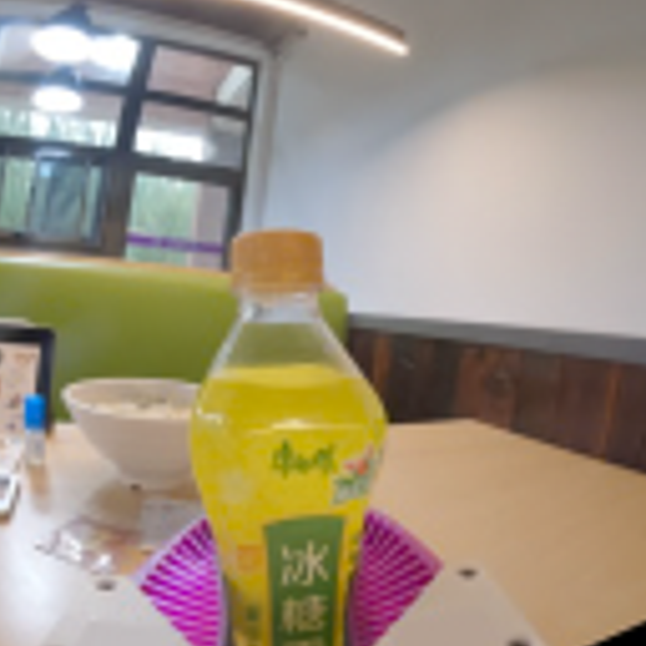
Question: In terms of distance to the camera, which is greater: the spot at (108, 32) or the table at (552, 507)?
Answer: the spot at (108, 32)

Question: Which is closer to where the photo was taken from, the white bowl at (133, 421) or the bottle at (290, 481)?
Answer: the bottle

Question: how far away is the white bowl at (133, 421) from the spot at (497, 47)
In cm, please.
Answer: 155.8 centimetres

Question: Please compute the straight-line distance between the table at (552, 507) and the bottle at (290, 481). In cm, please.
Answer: 48.6 centimetres

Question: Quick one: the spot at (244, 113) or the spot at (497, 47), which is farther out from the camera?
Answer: the spot at (244, 113)

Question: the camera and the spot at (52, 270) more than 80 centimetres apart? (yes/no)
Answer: yes

